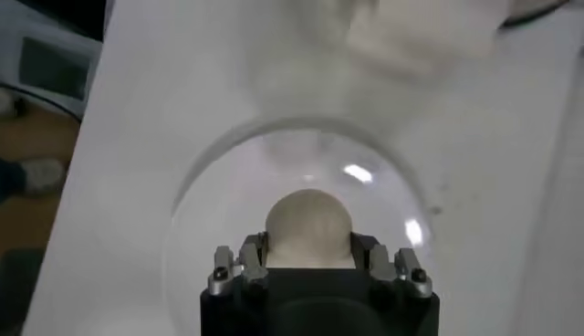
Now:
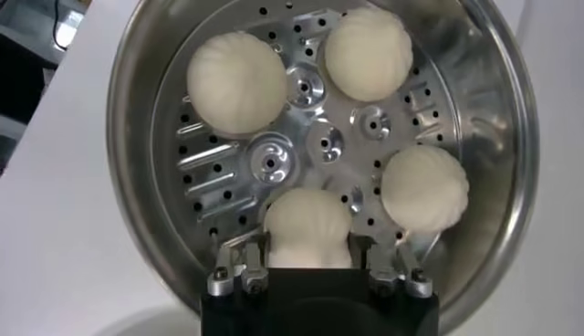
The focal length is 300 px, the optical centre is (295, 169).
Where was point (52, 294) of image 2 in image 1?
[180, 101]
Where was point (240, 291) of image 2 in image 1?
on the gripper
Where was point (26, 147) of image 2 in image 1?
out of view
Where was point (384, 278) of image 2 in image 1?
on the gripper
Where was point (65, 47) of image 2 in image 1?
out of view
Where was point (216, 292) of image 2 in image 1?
on the gripper
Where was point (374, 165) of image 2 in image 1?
out of view
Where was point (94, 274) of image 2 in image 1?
[214, 81]
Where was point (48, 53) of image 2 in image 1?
out of view
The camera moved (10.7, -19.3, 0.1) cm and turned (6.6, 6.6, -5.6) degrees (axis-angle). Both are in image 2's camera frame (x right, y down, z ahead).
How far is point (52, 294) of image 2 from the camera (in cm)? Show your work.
Match in image 1: (180, 101)
Lens distortion: small
Without the rotation = (180, 101) rotated by (-6.6, -6.6, 5.6) degrees = (147, 121)
Parallax in y = 121 - 294 = -173 px
Pixels from centre = 121 - 169 = -48 px
Depth = (focal length × move down - pixels from centre × move ahead) / parallax = (300 × (-19.3) - (-48) × 0.1) / (-173) = (-5790 - (-4.8)) / (-173) = -5785.2 / (-173) = 33.4 cm
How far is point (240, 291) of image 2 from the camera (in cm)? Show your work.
Match in image 1: it moves with the camera, so can't triangulate
Estimated depth ≈ 14.4 cm
